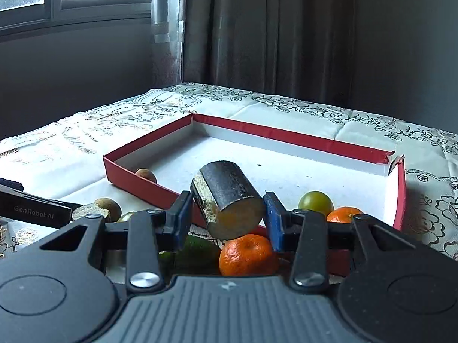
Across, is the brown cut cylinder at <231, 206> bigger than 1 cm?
yes
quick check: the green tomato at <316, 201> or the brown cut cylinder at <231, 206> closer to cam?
brown cut cylinder
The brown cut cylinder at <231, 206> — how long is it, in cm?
3.9
